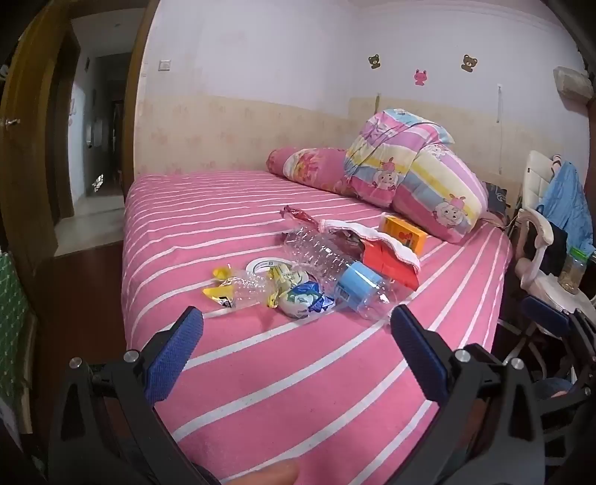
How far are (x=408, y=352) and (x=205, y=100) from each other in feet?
5.882

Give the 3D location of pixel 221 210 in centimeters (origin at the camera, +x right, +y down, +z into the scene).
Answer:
(-22.2, -10.0, 65.5)

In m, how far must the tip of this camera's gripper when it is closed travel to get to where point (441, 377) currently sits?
0.090

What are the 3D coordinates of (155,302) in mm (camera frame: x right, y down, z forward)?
(-207, 87, 285)

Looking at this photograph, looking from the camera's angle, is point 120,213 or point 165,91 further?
point 120,213

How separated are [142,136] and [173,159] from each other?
30.6cm

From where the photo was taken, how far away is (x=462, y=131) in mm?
1353

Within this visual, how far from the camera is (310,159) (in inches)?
44.61

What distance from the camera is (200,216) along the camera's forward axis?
0.591m

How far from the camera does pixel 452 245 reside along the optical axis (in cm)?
63.9

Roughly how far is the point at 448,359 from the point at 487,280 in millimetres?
600

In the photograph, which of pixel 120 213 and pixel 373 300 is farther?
pixel 120 213

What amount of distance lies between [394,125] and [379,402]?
0.901 m

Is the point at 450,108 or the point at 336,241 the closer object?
the point at 336,241

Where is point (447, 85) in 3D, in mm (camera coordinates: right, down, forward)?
(1304, -1363, 1300)

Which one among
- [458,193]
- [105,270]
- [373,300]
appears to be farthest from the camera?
[105,270]

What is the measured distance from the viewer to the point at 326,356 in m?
0.239

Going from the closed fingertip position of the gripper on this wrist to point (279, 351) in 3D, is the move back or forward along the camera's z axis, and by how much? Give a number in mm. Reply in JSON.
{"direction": "forward", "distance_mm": 109}

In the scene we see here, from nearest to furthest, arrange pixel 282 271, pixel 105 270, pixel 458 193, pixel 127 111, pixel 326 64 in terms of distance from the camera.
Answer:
pixel 282 271
pixel 458 193
pixel 127 111
pixel 105 270
pixel 326 64

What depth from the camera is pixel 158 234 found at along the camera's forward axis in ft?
1.515

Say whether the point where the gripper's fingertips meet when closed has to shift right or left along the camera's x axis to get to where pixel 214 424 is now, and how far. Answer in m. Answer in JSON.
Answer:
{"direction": "left", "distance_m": 0.073}

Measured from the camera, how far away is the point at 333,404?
18.5 centimetres

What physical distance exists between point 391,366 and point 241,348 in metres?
0.179

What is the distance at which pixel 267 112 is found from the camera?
1.676 meters

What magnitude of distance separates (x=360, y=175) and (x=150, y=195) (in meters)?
0.833

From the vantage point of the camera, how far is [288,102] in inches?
68.80

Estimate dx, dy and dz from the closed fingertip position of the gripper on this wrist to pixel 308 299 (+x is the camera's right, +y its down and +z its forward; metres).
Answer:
(0.015, 0.035, 0.154)
